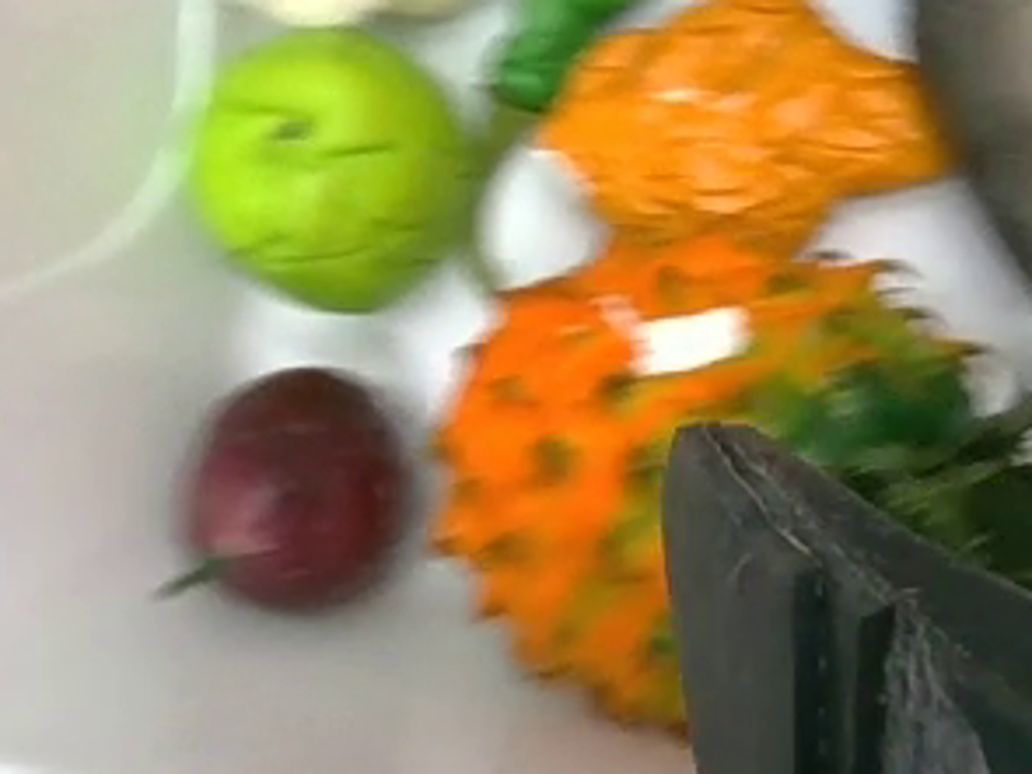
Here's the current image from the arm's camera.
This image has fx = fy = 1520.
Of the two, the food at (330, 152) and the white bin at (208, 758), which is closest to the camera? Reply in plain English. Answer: Between the white bin at (208, 758) and the food at (330, 152), the nearer to the camera turns out to be the white bin.
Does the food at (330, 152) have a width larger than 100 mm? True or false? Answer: False
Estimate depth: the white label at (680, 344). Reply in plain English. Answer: The white label at (680, 344) lies at roughly 268 mm from the camera.
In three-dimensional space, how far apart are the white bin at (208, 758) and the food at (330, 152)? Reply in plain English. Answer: distance from the white bin at (208, 758) to the food at (330, 152) is roughly 128 mm
